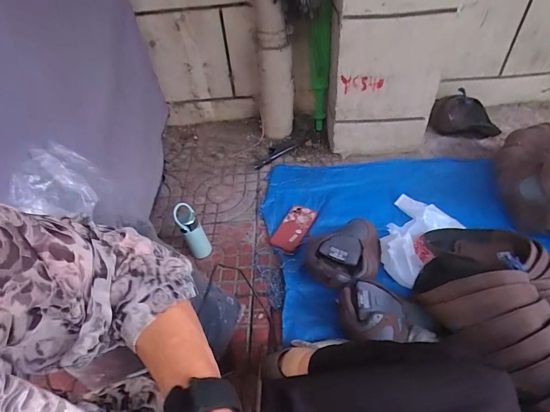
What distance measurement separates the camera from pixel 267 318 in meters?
0.781

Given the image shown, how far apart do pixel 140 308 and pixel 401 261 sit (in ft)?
2.282

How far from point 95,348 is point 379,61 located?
3.194 feet

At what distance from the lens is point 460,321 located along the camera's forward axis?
0.618 m

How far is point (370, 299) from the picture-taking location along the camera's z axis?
698mm

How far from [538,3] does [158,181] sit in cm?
134.5

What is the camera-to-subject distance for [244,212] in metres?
1.081

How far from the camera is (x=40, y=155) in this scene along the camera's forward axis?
0.550 m

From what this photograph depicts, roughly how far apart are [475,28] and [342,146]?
569 mm

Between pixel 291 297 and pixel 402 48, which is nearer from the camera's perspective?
pixel 291 297

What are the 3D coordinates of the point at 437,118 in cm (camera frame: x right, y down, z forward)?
(59.9, -32.2, 122.6)

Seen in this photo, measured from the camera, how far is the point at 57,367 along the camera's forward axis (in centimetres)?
25.4

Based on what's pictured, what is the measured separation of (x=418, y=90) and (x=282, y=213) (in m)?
0.565

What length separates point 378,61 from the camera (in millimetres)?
957

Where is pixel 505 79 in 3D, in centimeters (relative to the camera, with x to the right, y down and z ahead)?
(87.9, -48.5, 127.3)

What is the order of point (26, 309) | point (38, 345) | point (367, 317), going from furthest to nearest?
point (367, 317) → point (38, 345) → point (26, 309)

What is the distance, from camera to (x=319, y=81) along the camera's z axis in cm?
114.3

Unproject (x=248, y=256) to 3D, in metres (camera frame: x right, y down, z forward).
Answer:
(-0.074, 0.142, 0.942)

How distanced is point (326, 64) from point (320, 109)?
216 mm

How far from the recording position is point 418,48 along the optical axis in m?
0.925

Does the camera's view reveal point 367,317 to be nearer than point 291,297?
Yes

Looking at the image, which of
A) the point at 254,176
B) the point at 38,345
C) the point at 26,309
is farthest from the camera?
the point at 254,176
